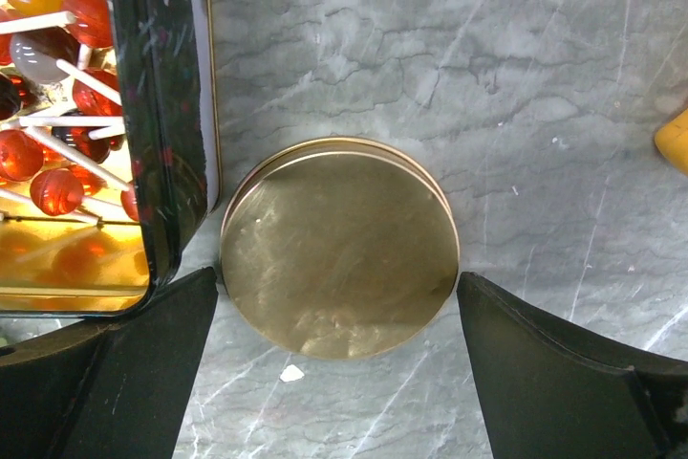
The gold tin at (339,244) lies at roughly one hundred thirty-nine millimetres from the camera.
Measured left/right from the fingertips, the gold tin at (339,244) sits two millimetres to the right.
